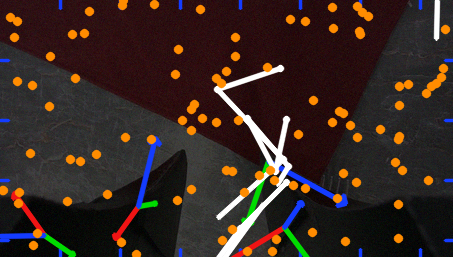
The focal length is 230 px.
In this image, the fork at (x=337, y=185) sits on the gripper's right.
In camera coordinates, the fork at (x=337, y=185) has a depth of 6.9 inches.
